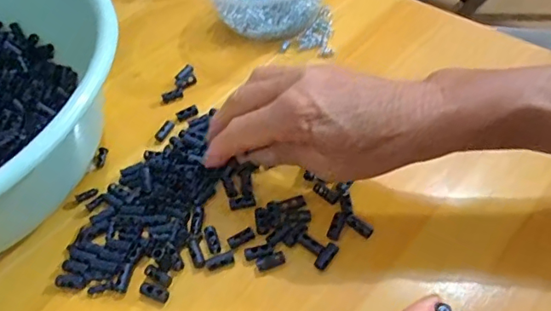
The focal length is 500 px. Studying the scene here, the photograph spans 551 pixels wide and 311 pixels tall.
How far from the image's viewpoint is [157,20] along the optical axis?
50.6 cm

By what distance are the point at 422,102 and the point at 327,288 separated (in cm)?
12.4

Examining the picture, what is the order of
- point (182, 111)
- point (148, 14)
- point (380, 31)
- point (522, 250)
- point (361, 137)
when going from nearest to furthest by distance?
point (361, 137), point (522, 250), point (182, 111), point (380, 31), point (148, 14)

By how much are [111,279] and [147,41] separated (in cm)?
25.2

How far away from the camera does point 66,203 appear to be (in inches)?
14.47

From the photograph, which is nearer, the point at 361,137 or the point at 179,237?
the point at 361,137

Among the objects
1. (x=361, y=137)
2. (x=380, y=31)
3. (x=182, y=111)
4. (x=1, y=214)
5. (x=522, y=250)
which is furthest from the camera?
(x=380, y=31)

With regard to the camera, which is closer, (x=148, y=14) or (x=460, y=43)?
(x=460, y=43)

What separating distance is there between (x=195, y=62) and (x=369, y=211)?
0.224m

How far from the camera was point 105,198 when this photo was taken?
1.193 feet

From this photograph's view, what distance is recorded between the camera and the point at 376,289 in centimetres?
30.0

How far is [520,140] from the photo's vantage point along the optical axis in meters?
0.272

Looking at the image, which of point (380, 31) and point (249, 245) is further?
point (380, 31)

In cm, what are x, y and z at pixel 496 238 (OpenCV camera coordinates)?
(14.2, 5.3, 31.7)

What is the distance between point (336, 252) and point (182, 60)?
0.799 ft

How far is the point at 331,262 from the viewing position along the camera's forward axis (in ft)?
1.029

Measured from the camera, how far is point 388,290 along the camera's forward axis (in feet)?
0.983

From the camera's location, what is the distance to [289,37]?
0.452 meters

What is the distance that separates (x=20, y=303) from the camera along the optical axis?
0.322 m

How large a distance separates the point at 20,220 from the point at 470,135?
1.000 ft

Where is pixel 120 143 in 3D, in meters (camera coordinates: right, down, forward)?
(-0.124, -0.010, 0.399)

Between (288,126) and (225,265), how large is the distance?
10.4 centimetres

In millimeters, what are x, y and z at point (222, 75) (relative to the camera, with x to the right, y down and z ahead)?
(-47, -71, 443)
